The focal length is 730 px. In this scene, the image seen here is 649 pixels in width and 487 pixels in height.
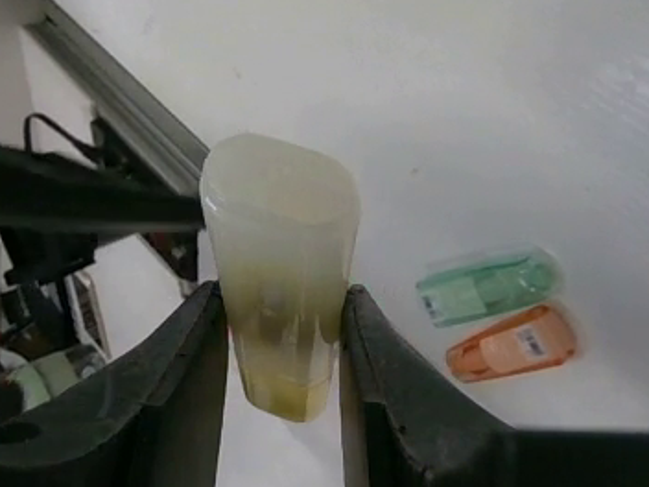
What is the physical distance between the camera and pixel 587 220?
0.292 metres

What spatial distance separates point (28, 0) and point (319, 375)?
30.32 inches

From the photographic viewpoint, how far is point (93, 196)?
0.167m

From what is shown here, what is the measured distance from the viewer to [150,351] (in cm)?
10.4

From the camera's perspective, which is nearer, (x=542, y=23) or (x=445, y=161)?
(x=542, y=23)

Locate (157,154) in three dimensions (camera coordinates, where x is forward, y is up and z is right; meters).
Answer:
(0.629, 0.079, -0.146)

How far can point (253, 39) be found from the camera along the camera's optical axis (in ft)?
1.440

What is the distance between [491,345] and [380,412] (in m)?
0.280

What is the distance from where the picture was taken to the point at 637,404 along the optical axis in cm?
31.0

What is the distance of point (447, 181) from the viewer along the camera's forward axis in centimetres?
34.9

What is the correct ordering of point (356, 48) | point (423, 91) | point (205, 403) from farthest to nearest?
1. point (356, 48)
2. point (423, 91)
3. point (205, 403)

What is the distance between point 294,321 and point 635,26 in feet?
0.574

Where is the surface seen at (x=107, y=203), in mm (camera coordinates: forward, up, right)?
(168, 9, -51)

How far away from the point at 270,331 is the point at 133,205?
0.049 m

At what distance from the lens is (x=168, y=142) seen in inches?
23.84

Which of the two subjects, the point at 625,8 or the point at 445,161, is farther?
the point at 445,161

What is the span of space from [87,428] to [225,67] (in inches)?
16.84

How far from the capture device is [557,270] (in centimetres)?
31.6

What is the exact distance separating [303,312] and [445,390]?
5.3 cm

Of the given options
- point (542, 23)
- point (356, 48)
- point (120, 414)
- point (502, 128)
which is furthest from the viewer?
point (356, 48)

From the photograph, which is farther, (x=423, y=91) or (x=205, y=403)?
(x=423, y=91)

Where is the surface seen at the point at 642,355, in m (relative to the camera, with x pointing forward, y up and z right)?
(0.296, -0.045, 0.129)

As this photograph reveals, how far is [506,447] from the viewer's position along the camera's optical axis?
0.034 m
